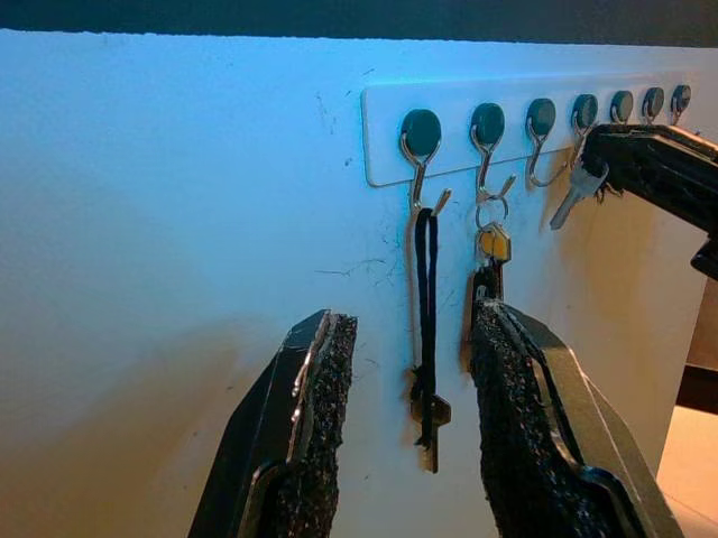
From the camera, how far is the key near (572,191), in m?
0.244
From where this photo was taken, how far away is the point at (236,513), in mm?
61
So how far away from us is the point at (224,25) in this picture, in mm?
130
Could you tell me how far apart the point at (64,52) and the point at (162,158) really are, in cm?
3.2
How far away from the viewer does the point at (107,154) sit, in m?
0.119
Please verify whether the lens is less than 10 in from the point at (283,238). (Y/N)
Y
